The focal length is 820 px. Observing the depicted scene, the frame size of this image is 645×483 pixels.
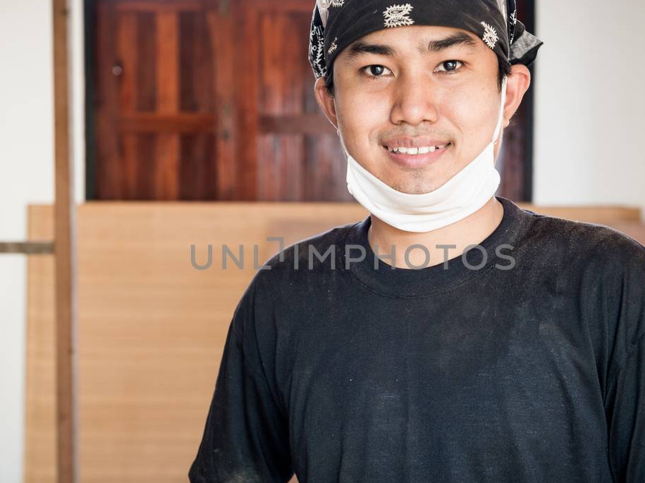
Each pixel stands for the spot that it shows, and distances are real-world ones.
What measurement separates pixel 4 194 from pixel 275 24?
158cm

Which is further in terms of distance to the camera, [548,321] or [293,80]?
[293,80]

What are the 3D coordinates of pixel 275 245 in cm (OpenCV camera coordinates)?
(-21, 2, 375)

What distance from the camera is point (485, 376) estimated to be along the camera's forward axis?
1.06m

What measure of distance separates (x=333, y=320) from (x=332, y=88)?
1.16ft

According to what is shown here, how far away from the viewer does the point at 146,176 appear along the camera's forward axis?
13.7 feet

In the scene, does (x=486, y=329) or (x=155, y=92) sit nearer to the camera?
(x=486, y=329)

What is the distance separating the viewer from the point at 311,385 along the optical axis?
113 centimetres

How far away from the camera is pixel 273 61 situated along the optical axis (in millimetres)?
4087

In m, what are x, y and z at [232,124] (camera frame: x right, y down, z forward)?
(-0.45, -0.58, 4.10)

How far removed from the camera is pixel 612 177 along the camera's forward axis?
396 centimetres

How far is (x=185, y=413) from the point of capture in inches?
151

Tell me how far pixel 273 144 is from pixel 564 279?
314 cm

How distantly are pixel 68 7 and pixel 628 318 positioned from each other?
1.72 meters

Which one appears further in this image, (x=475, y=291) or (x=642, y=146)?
(x=642, y=146)

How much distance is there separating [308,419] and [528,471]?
0.98 ft

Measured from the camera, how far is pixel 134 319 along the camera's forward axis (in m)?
3.89

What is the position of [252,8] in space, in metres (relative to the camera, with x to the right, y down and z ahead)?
(-0.34, -1.15, 4.07)

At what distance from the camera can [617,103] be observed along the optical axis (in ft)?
12.9

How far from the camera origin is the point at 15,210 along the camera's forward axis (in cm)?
411

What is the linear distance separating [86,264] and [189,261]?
0.50 meters
